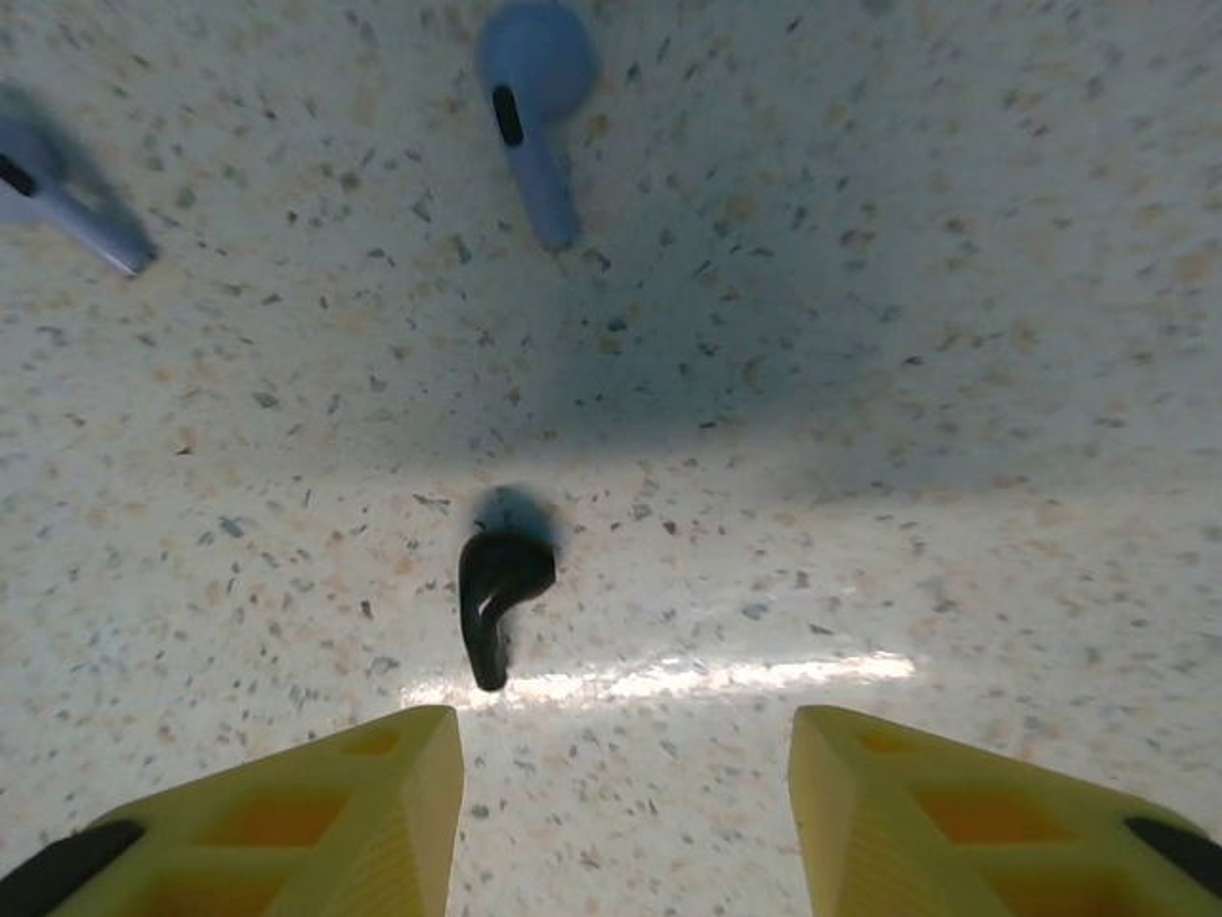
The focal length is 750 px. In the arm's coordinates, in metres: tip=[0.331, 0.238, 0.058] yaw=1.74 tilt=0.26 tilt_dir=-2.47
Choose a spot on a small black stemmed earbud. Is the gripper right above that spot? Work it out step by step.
Small black stemmed earbud: at (499, 598)
Spot straight below the gripper: (653, 608)
Offset right in the picture ≈ -0.024 m
Offset up in the picture ≈ 0.005 m
Picture right, in the arm's axes = (cos(yaw), sin(yaw)) = (cos(1.74), sin(1.74)) = (-0.168, 0.986)
Picture up, in the arm's axes = (-sin(yaw), cos(yaw)) = (-0.986, -0.168)
Move = offset right * picture right + offset up * picture up = -0.024 * (-0.168, 0.986) + 0.005 * (-0.986, -0.168) = (-0.001, -0.025) m
Goal = tip + move = (0.331, 0.238) + (-0.001, -0.025) = (0.330, 0.213) m
Distance to move = sqrt((-0.001)^2 + (-0.025)^2) = 0.025 m
Lined up (within 0.02 m)? 0.025 >= 0.02, so no
